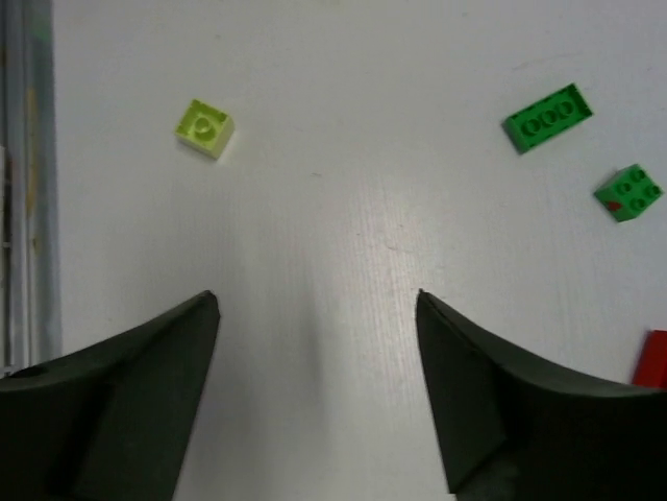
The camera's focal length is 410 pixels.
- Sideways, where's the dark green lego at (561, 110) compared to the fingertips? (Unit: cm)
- 18.9 cm right.
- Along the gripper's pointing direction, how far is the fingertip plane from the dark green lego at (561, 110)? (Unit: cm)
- 21.8 cm.
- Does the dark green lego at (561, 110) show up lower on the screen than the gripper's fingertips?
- No.
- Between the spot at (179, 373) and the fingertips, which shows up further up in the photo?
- The fingertips.
